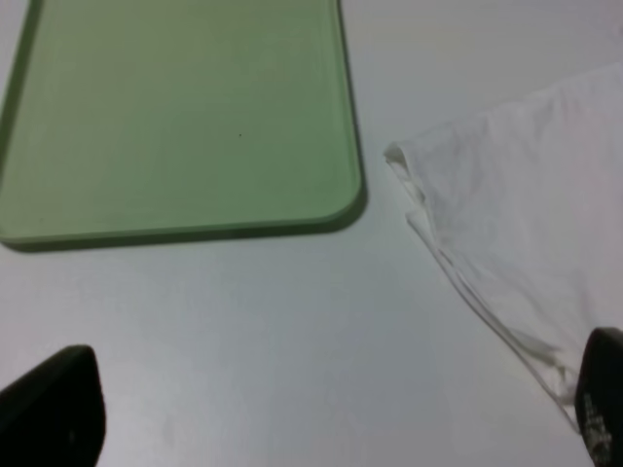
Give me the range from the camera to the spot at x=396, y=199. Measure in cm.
42.5

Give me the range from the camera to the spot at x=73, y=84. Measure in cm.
47.1

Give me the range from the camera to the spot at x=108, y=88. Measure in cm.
46.9

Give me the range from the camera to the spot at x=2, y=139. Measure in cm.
43.9

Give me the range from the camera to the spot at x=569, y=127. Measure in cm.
44.4

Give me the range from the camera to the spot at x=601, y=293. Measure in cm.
37.6

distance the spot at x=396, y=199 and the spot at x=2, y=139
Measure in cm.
29.3

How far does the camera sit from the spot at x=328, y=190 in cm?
42.5

